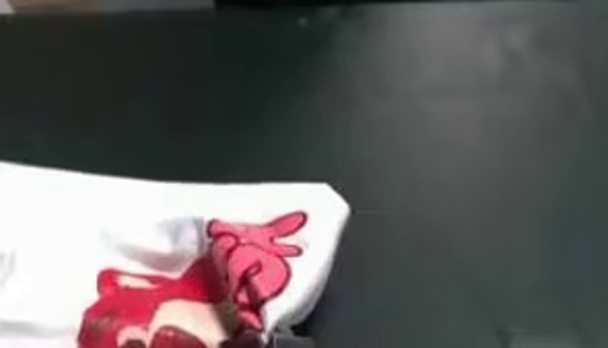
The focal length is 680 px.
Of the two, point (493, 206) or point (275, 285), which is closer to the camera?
point (275, 285)

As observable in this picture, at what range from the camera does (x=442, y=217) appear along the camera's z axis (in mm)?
310

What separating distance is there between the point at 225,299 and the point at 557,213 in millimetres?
158

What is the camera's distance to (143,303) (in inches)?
8.96

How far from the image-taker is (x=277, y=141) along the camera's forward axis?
0.368 m

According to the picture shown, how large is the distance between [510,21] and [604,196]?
0.191 meters

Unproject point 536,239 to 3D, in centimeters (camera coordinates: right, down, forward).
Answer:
(9.7, 2.8, 29.6)

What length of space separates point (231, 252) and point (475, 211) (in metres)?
0.127

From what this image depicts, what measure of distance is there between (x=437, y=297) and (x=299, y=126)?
14.2 cm

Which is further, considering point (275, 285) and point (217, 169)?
point (217, 169)

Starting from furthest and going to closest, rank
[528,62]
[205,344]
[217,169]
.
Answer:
[528,62] > [217,169] > [205,344]

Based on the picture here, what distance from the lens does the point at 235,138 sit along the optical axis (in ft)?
1.219

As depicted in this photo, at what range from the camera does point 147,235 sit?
0.273m

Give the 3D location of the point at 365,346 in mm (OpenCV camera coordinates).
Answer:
(22, 64, 252)

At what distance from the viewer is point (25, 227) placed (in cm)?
28.4

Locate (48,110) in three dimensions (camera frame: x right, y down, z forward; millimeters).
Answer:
(-160, -40, 409)

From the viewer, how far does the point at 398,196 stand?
32.4cm

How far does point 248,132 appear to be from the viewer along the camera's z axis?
0.377m

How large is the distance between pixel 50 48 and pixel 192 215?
274 mm

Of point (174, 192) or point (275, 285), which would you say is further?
point (174, 192)

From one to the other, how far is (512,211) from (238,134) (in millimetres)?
149

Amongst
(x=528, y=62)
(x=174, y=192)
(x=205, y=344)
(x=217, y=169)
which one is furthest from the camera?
(x=528, y=62)

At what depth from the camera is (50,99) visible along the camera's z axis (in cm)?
41.9
